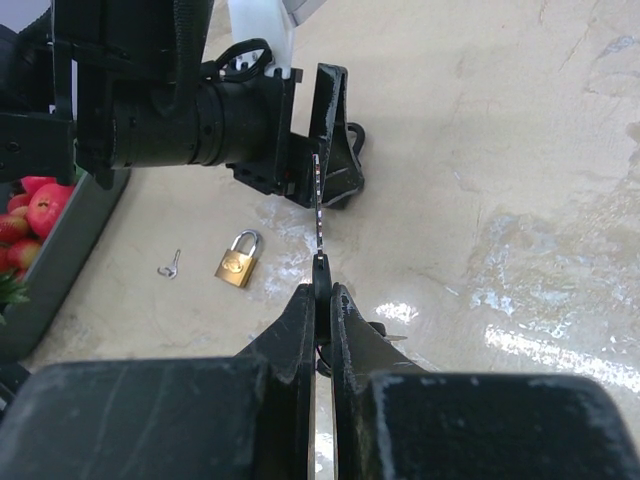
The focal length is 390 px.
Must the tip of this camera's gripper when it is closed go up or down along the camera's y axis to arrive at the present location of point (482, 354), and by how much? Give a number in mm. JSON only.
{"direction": "down", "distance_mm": 57}

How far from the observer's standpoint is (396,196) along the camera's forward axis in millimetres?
347

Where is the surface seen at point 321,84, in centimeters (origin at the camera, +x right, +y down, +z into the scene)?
(-0.4, -11.0, 26.8)

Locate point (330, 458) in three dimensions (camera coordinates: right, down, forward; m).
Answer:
(0.002, 0.157, 0.288)

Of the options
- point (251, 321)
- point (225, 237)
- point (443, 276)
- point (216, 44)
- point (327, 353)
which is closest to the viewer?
point (327, 353)

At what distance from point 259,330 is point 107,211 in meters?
0.314

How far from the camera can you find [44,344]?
19.49 inches

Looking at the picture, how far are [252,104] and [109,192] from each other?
35.2 cm

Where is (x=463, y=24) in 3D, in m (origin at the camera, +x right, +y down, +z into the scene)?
(0.134, -0.220, 0.386)

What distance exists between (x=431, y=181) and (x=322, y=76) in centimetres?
13.1

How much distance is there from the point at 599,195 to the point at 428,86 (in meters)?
0.182

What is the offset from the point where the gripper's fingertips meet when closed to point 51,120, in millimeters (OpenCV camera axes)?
(-129, -77, 34)

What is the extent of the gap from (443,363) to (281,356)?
227mm

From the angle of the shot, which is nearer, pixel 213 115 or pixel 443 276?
pixel 213 115

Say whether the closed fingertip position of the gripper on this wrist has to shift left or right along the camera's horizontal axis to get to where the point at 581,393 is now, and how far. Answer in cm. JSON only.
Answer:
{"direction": "right", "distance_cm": 2.2}

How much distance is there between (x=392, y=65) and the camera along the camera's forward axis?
0.408 metres

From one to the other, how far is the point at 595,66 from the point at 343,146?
212 millimetres

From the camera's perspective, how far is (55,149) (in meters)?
0.192

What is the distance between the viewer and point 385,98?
15.54 inches

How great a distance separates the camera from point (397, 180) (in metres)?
0.353

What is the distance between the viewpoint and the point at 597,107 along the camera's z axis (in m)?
0.297

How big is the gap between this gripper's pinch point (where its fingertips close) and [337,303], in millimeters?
32

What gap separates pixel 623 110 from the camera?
288 mm

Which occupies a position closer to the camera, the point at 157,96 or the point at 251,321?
the point at 157,96

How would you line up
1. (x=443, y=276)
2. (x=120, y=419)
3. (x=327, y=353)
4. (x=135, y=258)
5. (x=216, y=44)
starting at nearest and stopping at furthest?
(x=120, y=419)
(x=327, y=353)
(x=443, y=276)
(x=135, y=258)
(x=216, y=44)

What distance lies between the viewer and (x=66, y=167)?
7.84 inches

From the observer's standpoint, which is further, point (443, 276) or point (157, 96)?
point (443, 276)
